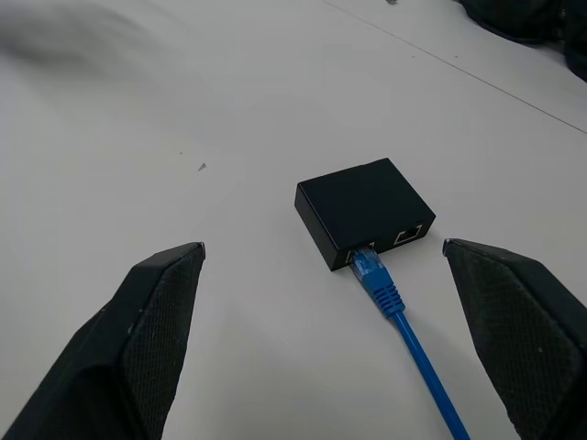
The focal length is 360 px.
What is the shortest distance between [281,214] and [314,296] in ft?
0.165

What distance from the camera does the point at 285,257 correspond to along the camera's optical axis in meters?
0.177

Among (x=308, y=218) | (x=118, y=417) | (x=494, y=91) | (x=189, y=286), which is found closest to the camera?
(x=118, y=417)

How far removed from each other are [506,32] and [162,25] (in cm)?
31.7

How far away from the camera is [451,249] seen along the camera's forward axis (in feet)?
0.328

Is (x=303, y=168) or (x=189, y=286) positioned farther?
(x=303, y=168)

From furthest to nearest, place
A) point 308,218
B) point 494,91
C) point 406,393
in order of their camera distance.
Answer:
point 494,91 > point 308,218 > point 406,393

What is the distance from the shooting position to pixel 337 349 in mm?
149

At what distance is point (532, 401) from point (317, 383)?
8.1cm

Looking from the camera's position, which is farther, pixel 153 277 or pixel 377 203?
pixel 377 203

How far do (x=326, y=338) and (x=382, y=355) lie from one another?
24mm

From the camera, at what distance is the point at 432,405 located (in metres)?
0.138

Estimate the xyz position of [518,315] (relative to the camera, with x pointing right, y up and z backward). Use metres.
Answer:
(0.044, -0.019, -0.069)

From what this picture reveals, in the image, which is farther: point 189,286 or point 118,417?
point 189,286

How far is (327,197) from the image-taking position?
0.175m

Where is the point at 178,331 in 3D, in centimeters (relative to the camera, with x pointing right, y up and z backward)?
(-2.5, -2.5, -8.1)

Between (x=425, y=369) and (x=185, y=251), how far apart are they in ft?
0.353

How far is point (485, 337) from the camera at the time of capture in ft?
0.269

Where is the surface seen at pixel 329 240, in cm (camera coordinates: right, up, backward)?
(1.8, -0.9, -16.2)

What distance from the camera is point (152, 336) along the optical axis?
6.6 cm

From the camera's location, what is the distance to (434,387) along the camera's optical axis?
138mm

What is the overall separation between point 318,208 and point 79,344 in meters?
0.124

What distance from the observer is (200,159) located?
0.214 metres
